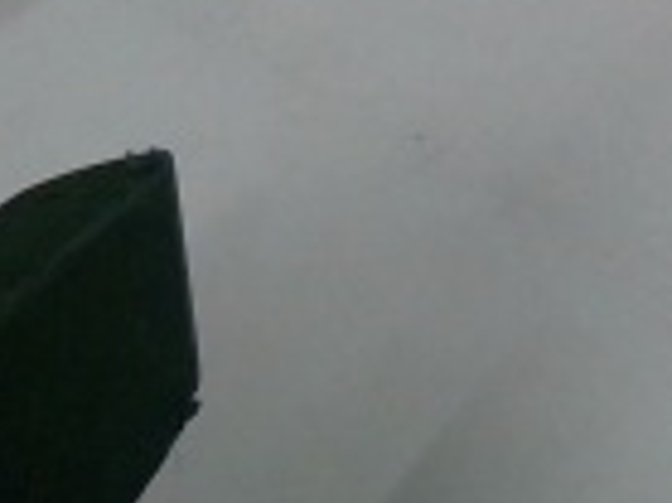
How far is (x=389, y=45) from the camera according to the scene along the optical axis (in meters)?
0.17

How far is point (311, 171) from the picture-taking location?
15.7 centimetres

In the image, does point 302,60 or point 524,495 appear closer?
point 524,495

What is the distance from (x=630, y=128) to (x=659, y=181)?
0.034 ft

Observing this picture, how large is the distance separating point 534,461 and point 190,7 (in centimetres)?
9.2

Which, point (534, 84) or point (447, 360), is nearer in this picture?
point (447, 360)

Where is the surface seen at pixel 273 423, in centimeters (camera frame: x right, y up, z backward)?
(-0.7, -2.1, -13.8)

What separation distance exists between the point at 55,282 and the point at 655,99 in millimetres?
108

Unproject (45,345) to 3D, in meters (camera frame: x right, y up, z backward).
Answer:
(-0.017, -0.006, -0.073)

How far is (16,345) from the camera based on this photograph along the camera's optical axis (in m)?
0.07

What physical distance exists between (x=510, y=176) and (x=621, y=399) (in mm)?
37

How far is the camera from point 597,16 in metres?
0.17

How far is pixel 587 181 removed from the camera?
0.15 meters

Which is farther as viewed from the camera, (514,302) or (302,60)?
(302,60)

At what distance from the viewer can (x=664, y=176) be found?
0.488ft

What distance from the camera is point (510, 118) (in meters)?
0.16

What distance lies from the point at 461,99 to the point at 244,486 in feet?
0.21

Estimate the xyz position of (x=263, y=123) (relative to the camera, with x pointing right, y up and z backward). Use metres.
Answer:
(-0.010, 0.019, -0.162)

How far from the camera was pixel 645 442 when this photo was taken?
0.426 feet

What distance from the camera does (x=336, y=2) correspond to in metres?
0.17
